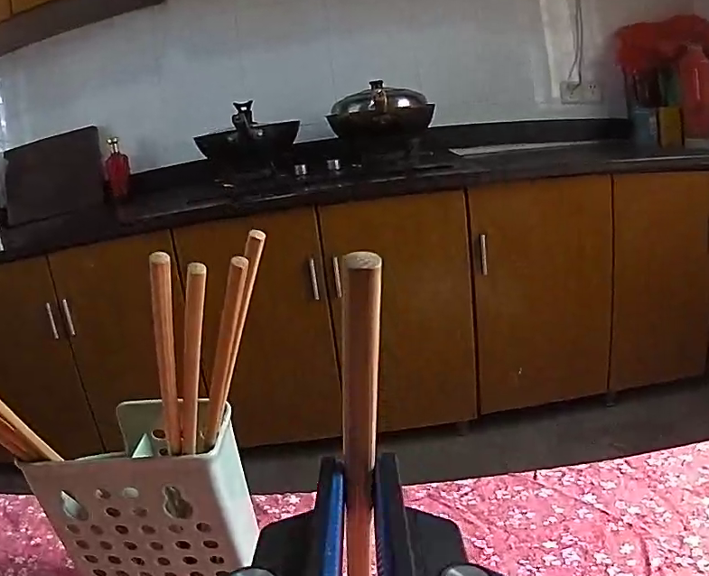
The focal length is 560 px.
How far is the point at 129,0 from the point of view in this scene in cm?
161.7

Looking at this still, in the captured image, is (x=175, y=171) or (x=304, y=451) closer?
(x=304, y=451)

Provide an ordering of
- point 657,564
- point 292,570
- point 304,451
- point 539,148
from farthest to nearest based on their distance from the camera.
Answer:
point 539,148 > point 304,451 > point 657,564 > point 292,570

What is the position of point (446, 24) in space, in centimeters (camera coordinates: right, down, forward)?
(32.0, -93.5, 180.2)

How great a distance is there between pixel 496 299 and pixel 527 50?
992 millimetres

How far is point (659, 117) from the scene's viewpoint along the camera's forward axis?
1.69m

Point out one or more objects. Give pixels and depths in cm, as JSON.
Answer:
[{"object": "white backsplash", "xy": [324, 44], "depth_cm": 181.2}]

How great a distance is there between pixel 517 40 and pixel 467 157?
578 mm

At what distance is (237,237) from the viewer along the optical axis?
1.41 meters

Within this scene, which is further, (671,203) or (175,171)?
(175,171)

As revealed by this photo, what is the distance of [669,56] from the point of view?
1.60 metres

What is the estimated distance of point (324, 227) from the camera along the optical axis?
1.41 metres

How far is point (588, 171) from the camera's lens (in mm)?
1385

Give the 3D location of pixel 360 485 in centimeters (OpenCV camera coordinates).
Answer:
(0.1, 4.1, 11.2)

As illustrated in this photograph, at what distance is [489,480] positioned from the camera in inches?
17.63

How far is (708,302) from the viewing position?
1.50m

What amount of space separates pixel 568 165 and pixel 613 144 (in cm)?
50.5

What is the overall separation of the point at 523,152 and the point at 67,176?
1.59 m
